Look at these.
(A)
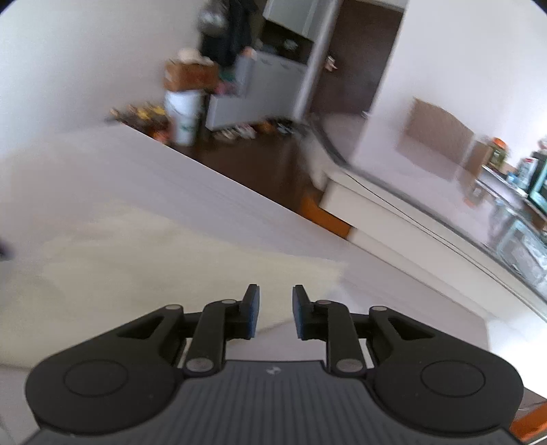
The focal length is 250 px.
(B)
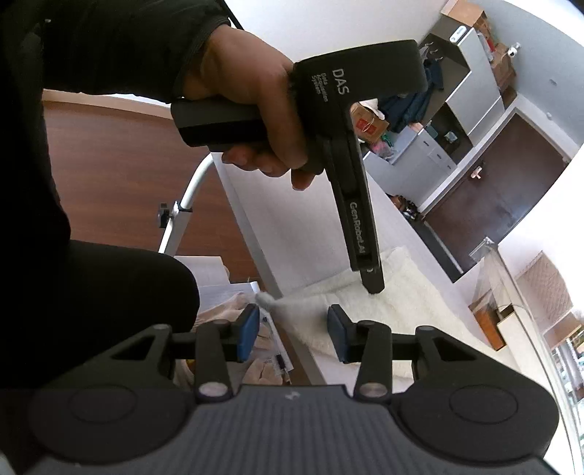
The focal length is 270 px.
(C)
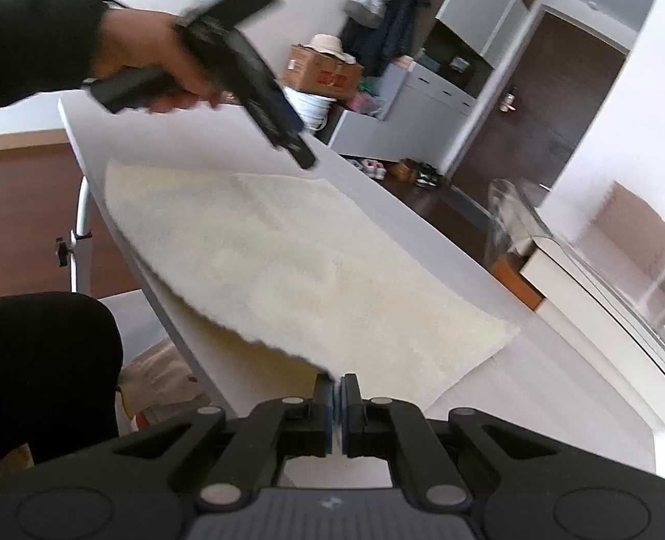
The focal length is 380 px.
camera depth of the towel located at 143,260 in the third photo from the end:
0.21 meters
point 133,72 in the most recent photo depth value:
0.27 meters
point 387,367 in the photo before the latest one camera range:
0.06 meters
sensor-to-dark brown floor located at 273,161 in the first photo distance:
2.21 meters
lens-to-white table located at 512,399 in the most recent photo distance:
0.27 meters
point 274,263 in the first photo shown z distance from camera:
0.25 meters
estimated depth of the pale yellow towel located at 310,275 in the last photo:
0.25 meters
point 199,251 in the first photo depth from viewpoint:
0.24 meters
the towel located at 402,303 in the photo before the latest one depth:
0.25 meters
